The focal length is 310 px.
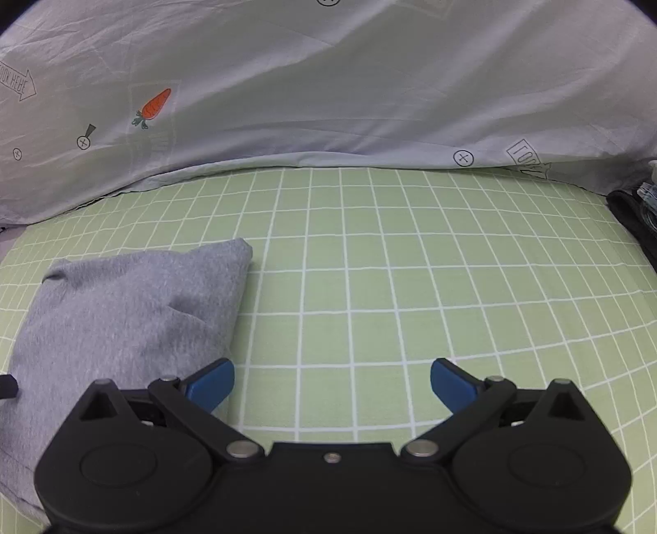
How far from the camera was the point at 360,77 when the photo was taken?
0.32m

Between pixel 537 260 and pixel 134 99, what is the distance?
1.774ft

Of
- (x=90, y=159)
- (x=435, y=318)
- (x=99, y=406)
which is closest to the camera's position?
(x=99, y=406)

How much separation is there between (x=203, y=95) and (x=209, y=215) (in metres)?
0.17

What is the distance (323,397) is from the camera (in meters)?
0.20

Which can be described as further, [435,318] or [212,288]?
[435,318]

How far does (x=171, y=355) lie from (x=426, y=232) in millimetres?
257

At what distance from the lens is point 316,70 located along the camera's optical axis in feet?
1.03

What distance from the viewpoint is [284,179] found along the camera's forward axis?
375mm

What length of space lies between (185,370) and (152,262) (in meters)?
0.10

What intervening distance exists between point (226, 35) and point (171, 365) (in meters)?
0.37

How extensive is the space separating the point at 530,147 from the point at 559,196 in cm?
9.1

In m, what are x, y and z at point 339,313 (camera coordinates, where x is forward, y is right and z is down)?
(0.242, 0.003, 0.021)

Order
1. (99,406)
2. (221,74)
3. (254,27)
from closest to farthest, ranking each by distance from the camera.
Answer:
1. (99,406)
2. (254,27)
3. (221,74)

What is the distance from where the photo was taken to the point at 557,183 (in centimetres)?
38.9

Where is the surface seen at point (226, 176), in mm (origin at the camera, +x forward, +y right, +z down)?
(390, -152, -152)

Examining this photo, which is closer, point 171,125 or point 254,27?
point 254,27

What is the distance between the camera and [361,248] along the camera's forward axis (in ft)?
0.95

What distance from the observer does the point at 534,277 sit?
262 millimetres

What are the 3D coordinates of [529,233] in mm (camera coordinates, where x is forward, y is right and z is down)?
(304, 227, -61)

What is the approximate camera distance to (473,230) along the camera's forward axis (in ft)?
1.00

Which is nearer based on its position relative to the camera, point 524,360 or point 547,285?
point 524,360

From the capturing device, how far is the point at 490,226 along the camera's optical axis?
310mm
